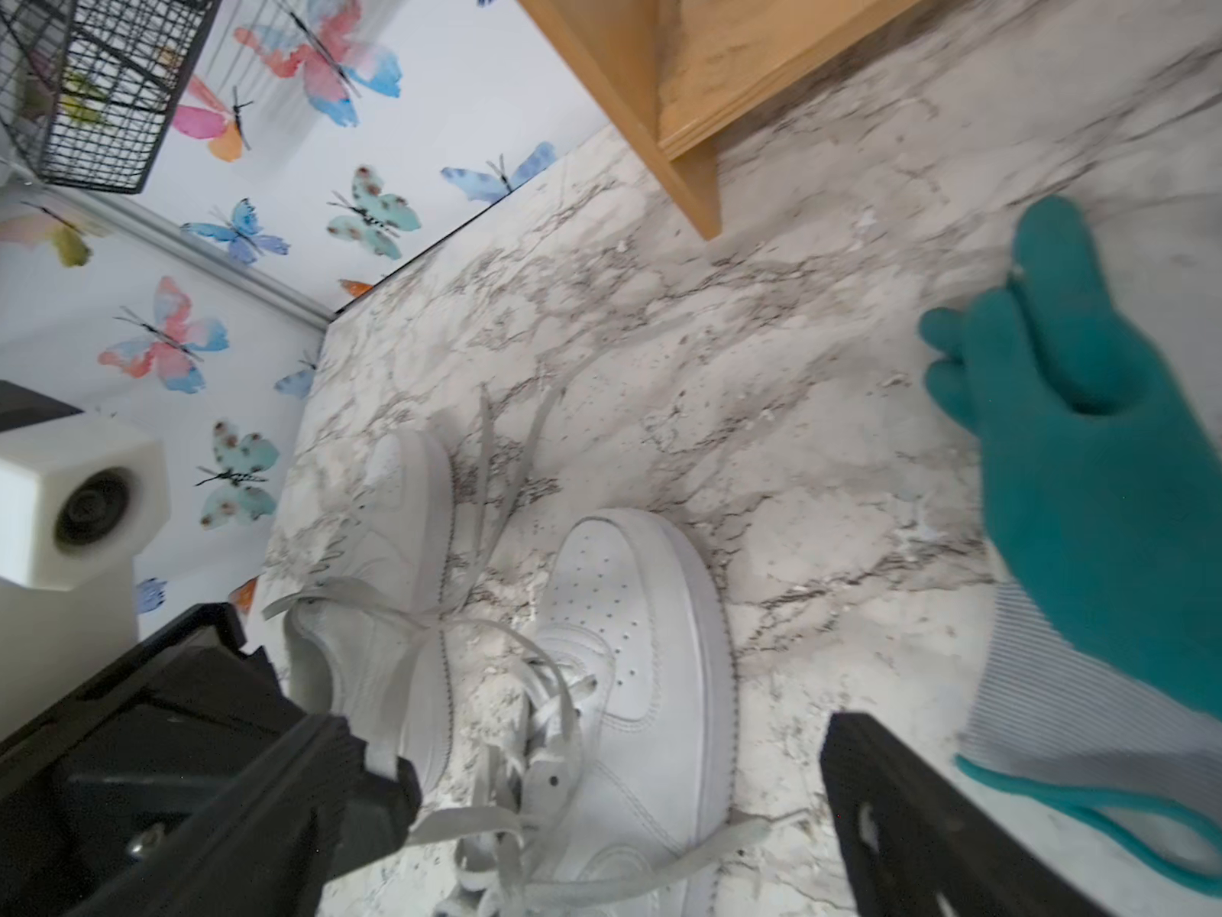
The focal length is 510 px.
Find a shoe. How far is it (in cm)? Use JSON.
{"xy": [608, 788], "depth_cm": 21.1}
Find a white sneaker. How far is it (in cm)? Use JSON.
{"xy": [389, 545], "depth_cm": 38.9}
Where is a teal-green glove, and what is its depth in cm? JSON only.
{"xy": [1123, 526], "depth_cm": 16.2}
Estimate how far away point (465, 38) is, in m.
0.451
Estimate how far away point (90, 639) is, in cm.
13.9
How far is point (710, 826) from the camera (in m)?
0.219
